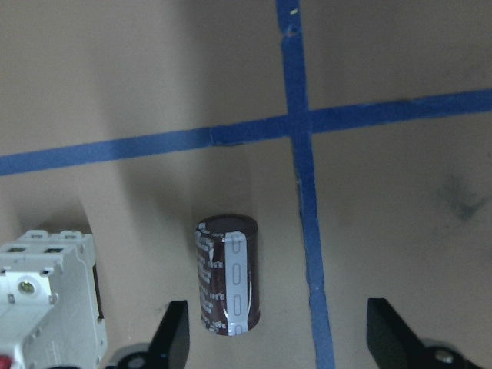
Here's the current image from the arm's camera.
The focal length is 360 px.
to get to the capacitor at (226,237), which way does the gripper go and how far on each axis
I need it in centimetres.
2.2 centimeters to the left, 3.5 centimeters up, 0.1 centimeters forward
